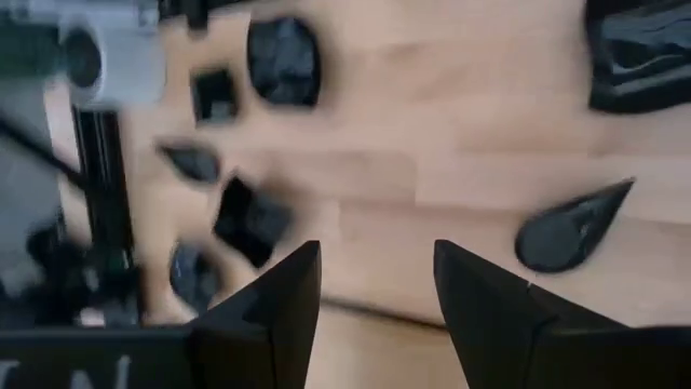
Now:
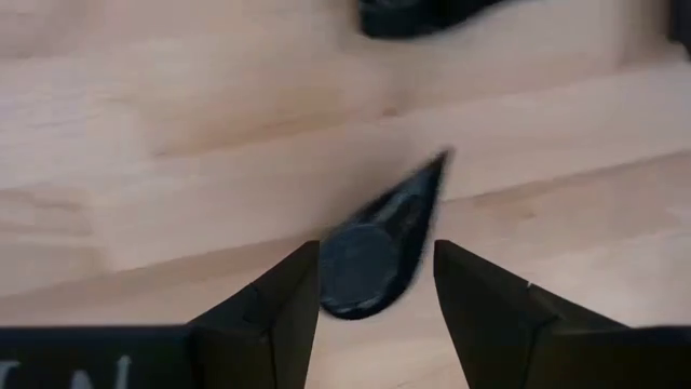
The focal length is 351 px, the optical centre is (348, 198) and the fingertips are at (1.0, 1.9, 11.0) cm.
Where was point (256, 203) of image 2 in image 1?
[500, 186]
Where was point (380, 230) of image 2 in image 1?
[569, 222]
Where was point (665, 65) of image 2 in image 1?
out of view
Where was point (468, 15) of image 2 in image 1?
[665, 107]
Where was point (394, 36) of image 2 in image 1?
[610, 111]
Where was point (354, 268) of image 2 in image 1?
[545, 240]
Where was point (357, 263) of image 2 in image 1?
[548, 238]
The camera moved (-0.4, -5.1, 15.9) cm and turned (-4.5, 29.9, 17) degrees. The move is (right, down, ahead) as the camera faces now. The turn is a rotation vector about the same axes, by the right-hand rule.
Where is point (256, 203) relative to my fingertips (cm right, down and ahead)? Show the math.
Match in image 1: (500, 186)
Lens distortion: small
Without the rotation = (500, 186) rotated by (4.5, -29.9, -17) degrees = (298, 145)
Disparity in y = 145 - 203 = -58 px
Pixels from centre = 145 - 198 = -53 px
Depth = (focal length * move down - pixels from centre * move ahead) / disparity = (351 * (-5.1) - (-53) * 15.9) / (-58) = (-1790.1 - (-842.7)) / (-58) = -947.4 / (-58) = 16.3 cm
Right of the camera = (x - centre x) * depth / focal length = (256 - 348) * 16.3 / 351 = -4.3 cm
Down from the camera = (y - centre y) * depth / focal length = (203 - 198) * 16.3 / 351 = 0.2 cm
Offset = (right, down, depth) - fingertips = (-4.3, 0.2, 16.3) - (1.0, 1.9, 11.0) = (-5.3, -1.7, 5.3) cm
Between the fingers? no
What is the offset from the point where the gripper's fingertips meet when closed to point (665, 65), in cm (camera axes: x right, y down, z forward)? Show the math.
Match in image 1: out of view, so can't triangulate
Estimated depth ~ 17.1 cm
Right of the camera ~ 15.7 cm
Down from the camera ~ -6.6 cm
Offset = (right, down, depth) - fingertips = (15.7, -6.6, 17.1) - (1.0, 1.9, 11.0) = (14.7, -8.5, 6.1) cm
Between the fingers? no
